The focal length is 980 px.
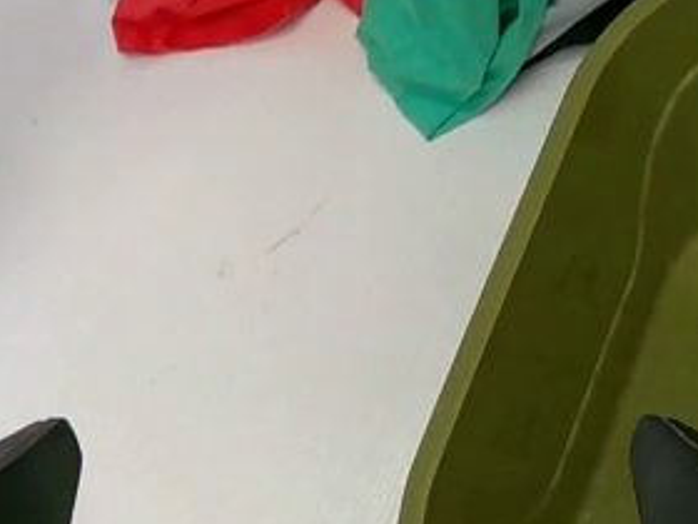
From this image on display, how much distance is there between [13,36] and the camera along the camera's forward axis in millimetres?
734

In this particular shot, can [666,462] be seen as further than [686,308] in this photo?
No

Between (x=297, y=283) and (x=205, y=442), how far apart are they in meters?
0.10

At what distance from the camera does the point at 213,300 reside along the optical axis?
22.00 inches

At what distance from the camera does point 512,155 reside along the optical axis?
0.52 m

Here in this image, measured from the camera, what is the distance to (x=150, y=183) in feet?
2.02

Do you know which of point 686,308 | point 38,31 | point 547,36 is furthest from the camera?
point 38,31

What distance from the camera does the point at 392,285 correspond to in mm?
516

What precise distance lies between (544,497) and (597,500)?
0.04 meters

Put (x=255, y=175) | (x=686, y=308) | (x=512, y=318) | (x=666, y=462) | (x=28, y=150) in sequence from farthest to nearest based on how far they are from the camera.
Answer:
(x=28, y=150) → (x=255, y=175) → (x=686, y=308) → (x=512, y=318) → (x=666, y=462)

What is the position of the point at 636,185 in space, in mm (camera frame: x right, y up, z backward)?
(108, 28, -365)

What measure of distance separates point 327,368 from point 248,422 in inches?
2.08

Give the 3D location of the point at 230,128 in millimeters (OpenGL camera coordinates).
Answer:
(-73, 81, -607)

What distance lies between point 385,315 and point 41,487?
0.38m

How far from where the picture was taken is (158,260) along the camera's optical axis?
0.59m

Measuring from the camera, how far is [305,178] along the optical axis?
568 millimetres

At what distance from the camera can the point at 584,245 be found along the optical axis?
34.2cm

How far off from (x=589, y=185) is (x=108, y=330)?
343 millimetres

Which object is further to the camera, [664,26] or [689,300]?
[689,300]

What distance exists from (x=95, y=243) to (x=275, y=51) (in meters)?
0.17

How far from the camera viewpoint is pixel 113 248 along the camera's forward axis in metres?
0.61

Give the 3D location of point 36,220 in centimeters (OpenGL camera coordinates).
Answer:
(-20.6, 2.6, -64.3)

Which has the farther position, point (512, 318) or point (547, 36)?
point (547, 36)
